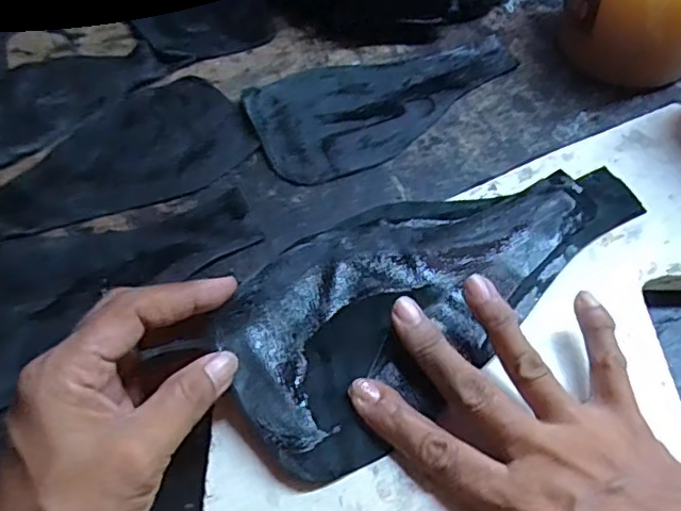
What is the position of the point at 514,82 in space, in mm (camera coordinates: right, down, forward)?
(132, -132, 455)

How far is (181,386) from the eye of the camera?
24.6cm

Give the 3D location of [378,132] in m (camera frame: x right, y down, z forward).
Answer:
(0.026, -0.085, 0.418)

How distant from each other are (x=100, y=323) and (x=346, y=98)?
0.258 meters

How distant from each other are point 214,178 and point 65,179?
9.0 centimetres

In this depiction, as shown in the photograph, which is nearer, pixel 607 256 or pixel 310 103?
pixel 607 256

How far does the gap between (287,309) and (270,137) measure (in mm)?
155

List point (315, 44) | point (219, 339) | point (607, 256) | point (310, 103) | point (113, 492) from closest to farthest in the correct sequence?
point (113, 492)
point (219, 339)
point (607, 256)
point (310, 103)
point (315, 44)

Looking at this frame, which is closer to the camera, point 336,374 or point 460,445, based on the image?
point 460,445

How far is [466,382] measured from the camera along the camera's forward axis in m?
0.259

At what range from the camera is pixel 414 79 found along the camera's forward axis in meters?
0.451

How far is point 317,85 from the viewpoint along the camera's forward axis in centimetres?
44.3

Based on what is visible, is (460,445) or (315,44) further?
(315,44)

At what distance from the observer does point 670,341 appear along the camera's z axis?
326mm

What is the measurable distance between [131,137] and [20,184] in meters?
0.072

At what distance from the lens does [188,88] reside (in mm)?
441

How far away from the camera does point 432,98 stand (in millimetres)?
440

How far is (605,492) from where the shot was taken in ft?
0.733

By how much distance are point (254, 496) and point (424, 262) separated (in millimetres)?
139

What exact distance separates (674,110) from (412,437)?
30.6 centimetres

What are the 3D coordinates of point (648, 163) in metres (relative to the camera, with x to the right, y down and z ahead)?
(0.195, -0.058, 0.373)

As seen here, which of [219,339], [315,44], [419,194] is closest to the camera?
[219,339]

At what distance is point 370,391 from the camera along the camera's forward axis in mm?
272
